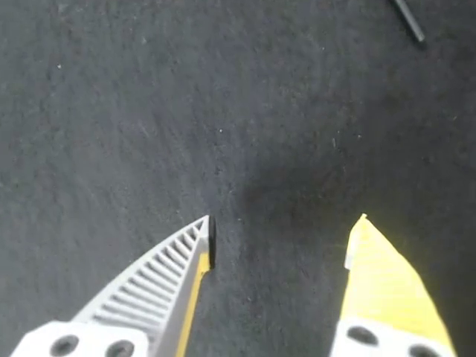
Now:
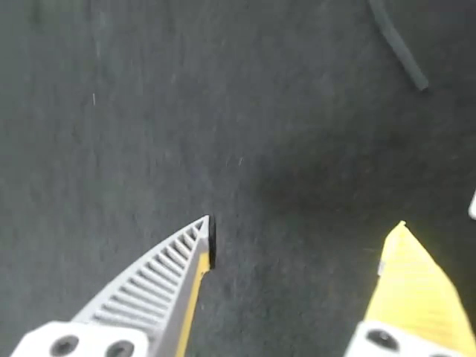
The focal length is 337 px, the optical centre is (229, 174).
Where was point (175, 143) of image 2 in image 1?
[149, 115]
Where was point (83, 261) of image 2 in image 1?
[58, 247]
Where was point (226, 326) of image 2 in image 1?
[212, 311]
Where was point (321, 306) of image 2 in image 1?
[313, 285]
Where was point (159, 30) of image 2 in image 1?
out of view
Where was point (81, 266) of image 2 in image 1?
[55, 252]
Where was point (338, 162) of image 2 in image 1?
[326, 129]
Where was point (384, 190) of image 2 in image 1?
[377, 158]
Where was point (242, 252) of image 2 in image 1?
[227, 231]
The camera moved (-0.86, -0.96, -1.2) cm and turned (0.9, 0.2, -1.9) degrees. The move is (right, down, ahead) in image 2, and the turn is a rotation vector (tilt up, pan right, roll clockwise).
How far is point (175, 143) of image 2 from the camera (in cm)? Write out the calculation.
Same point in image 1: (149, 115)
Lens distortion: small
Without the rotation = (149, 115) rotated by (-0.9, -0.2, 1.9) degrees = (150, 118)
Shift in x = 150 - 175 = -25 px
Pixels from centre = 150 - 229 = -79 px
Depth = (focal length × move right - pixels from centre × move ahead) / shift = (337 × (-0.86) - (-79) × (-1.2)) / (-25) = (-289.82 - 94.8) / (-25) = -384.62 / (-25) = 15.4 cm
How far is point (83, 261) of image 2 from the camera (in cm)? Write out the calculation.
Same point in image 1: (58, 247)
Lens distortion: small
Without the rotation = (58, 247) rotated by (-0.9, -0.2, 1.9) degrees = (54, 247)
Shift in x = 54 - 83 = -29 px
Pixels from centre = 54 - 229 = -175 px
Depth = (focal length × move right - pixels from centre × move ahead) / shift = (337 × (-0.86) - (-175) × (-1.2)) / (-29) = (-289.82 - 210) / (-29) = -499.82 / (-29) = 17.2 cm
